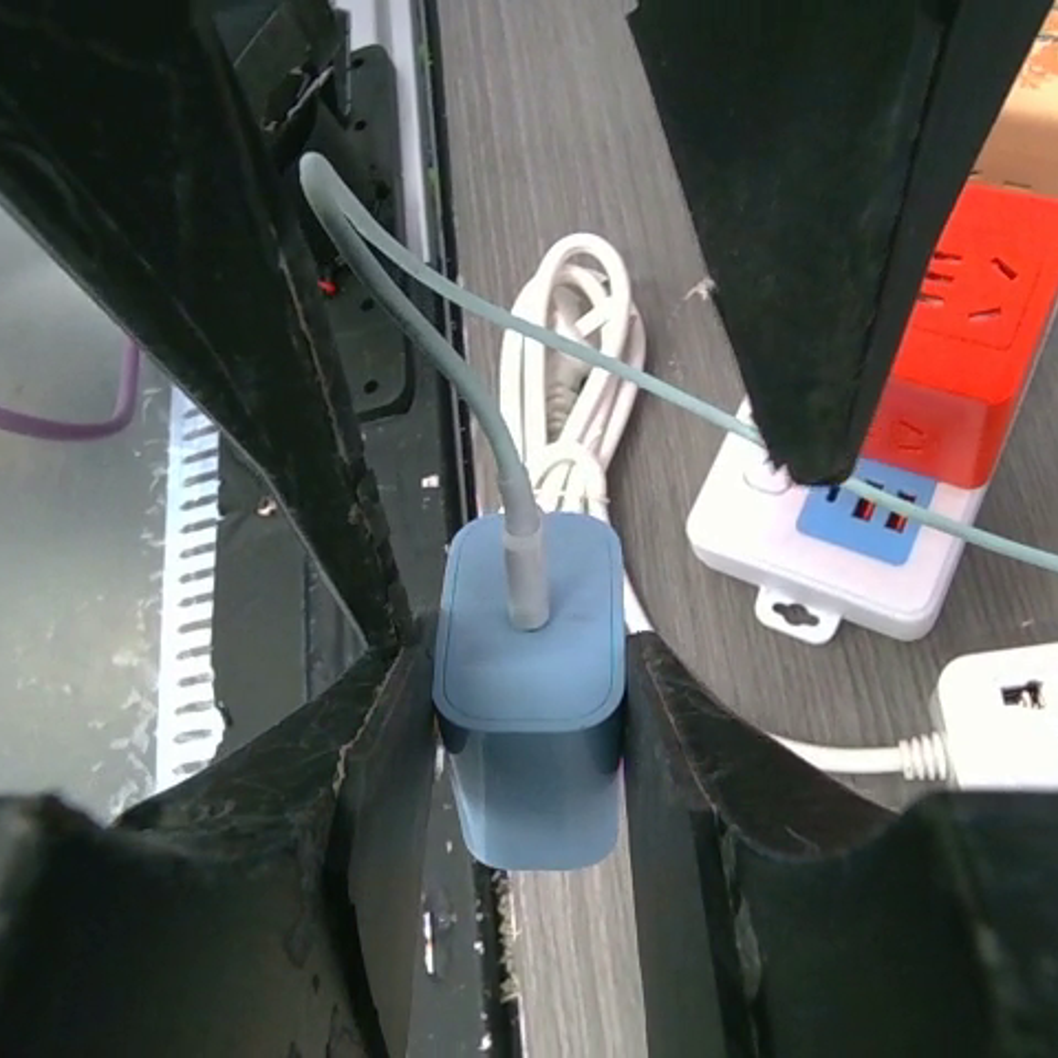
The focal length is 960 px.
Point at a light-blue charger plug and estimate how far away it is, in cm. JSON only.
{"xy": [530, 684], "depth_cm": 13.1}
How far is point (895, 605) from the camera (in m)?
0.276
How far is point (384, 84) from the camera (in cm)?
44.5
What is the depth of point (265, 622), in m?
0.369
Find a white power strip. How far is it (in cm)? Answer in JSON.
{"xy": [829, 585], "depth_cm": 28.4}
